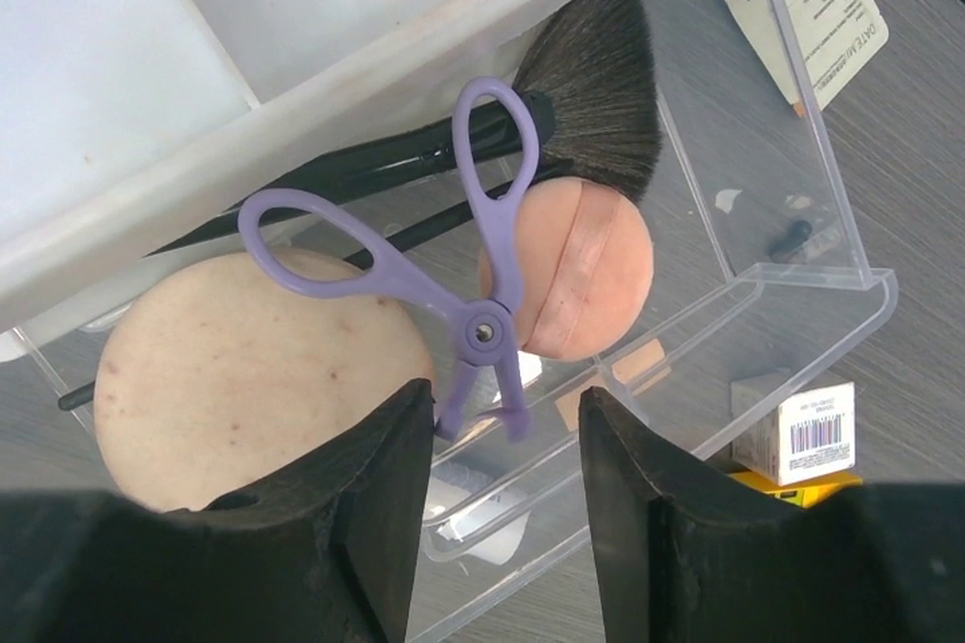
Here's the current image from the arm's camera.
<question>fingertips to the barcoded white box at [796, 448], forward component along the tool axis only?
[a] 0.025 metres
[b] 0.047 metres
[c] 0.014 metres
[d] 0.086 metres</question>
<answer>[d]</answer>
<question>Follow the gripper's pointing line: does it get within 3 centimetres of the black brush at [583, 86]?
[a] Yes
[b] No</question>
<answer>[b]</answer>
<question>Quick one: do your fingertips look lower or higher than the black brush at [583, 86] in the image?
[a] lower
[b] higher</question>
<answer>[a]</answer>
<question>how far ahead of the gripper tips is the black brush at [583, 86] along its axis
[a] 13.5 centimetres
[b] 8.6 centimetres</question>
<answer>[b]</answer>
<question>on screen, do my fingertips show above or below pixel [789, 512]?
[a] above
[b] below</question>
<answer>[a]</answer>
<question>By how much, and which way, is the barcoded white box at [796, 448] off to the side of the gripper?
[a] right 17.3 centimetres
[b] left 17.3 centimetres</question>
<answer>[a]</answer>
